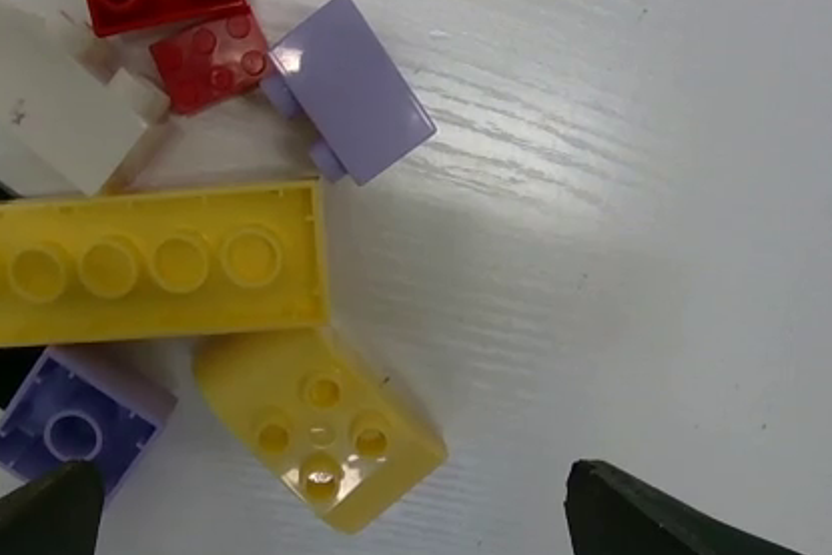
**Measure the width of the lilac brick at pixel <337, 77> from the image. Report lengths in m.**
0.02 metres

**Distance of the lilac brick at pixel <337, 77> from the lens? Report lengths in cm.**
15 centimetres

